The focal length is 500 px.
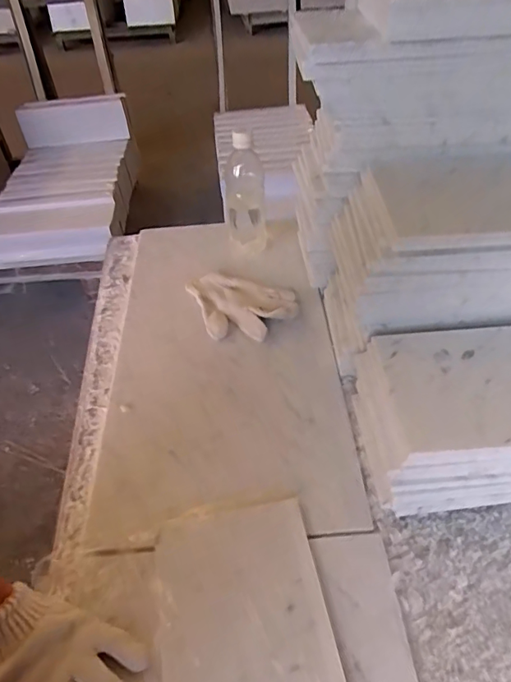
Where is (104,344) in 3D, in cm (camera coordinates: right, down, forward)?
(-22.7, 0.6, 75.8)

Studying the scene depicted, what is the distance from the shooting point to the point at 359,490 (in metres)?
0.555

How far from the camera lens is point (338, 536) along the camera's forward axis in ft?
1.696

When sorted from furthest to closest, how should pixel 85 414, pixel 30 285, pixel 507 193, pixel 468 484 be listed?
1. pixel 30 285
2. pixel 85 414
3. pixel 507 193
4. pixel 468 484

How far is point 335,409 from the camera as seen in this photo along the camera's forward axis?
637 mm

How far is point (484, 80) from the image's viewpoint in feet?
1.931

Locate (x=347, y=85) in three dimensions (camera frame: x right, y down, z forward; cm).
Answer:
(10.7, -29.7, 58.3)

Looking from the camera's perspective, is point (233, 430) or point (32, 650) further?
point (233, 430)

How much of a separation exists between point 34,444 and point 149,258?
39.85 inches

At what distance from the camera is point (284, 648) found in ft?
1.441

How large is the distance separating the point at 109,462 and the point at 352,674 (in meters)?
0.343

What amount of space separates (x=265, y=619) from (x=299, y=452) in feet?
0.602

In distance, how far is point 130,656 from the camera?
441mm

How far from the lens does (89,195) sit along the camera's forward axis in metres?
2.151

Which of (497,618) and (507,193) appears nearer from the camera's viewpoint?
(497,618)

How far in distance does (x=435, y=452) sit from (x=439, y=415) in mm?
42

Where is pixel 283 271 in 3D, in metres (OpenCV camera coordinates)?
(0.051, -0.129, 0.938)

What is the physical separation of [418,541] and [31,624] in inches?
14.88

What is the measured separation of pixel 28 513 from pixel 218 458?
42.27 inches

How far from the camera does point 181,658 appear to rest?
440 millimetres

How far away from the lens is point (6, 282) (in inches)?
84.54

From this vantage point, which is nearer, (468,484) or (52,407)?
(468,484)

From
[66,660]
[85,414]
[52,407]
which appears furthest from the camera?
[52,407]
